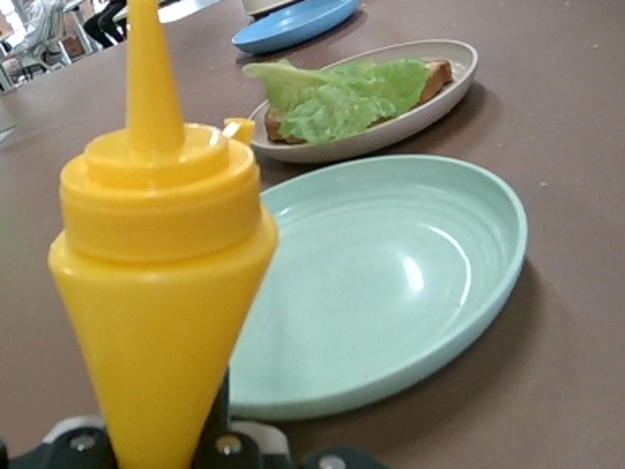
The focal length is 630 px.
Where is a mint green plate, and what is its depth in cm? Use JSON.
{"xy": [398, 260], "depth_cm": 32.2}
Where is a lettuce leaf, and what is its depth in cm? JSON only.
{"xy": [333, 103], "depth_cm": 46.8}
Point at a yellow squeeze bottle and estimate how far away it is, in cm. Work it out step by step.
Pixel: (161, 255)
Edges: (52, 247), (250, 304)
Size in pixels = sqrt((250 - 52)**2 + (304 - 247)**2) = 206 px
Actual size ~ 3.8 cm
Distance from the camera = focal length * actual size / size in pixels = 630 * 3.8 / 206 = 11.6 cm
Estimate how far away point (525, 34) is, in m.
0.56
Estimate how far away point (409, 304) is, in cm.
28.8
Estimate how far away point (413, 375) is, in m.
0.23
